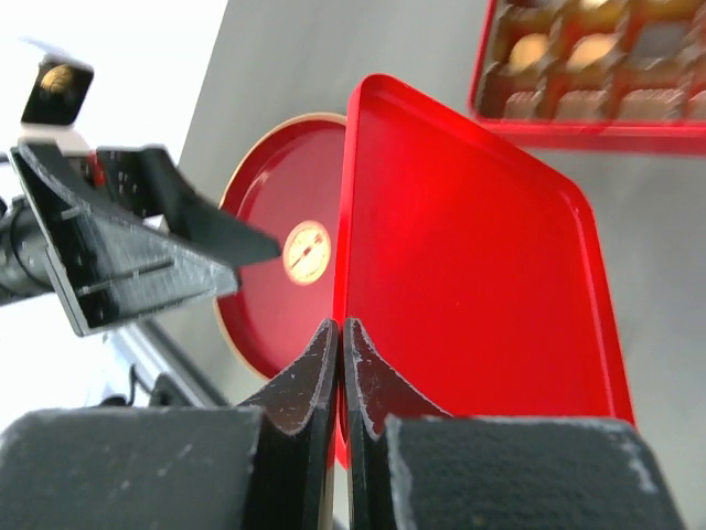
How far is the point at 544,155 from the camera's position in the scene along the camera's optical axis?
1.146 feet

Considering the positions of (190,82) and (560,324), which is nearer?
(560,324)

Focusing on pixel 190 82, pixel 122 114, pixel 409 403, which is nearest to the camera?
pixel 409 403

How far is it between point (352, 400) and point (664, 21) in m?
0.36

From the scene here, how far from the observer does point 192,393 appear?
23.64 inches

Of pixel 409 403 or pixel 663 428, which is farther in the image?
pixel 663 428

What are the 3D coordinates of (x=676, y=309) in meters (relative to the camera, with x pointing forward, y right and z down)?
(0.290, 0.220, 0.028)

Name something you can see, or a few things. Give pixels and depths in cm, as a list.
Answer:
- red lid (474, 276): 20.6 cm
- round red plate (259, 315): 53.9 cm
- golden-brown ball (530, 51): 34.0 cm

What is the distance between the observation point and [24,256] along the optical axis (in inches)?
10.07

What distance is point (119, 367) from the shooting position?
75.9 centimetres

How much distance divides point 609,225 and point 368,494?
32.9 cm

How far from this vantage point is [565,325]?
9.06 inches

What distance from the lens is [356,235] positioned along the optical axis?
0.576 feet

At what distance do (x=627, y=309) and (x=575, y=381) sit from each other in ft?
0.40

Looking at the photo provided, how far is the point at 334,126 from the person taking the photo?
0.48 metres

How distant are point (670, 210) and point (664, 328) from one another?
8.2cm

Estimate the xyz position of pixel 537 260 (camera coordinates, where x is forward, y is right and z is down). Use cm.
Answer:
(23.5, 10.1, -0.5)

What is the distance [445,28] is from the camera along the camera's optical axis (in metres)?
0.41
